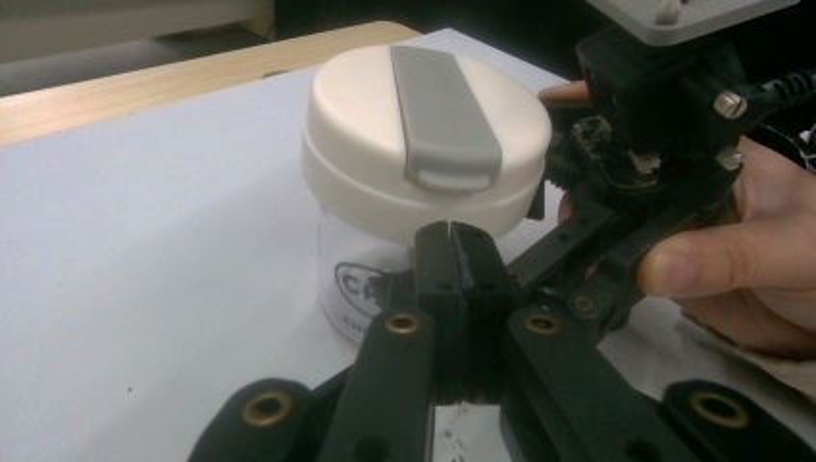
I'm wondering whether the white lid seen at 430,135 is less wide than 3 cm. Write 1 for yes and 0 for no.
0

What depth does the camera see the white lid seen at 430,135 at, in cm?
12.0 cm

